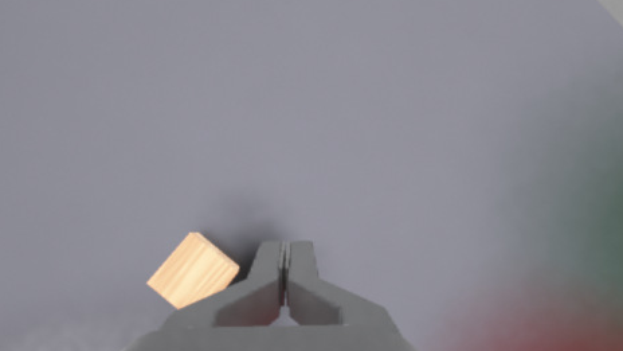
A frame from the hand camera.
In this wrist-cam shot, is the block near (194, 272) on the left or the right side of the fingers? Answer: left
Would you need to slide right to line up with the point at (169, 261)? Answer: no
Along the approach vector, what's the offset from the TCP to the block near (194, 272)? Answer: 34 mm
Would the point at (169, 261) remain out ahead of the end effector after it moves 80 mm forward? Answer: no
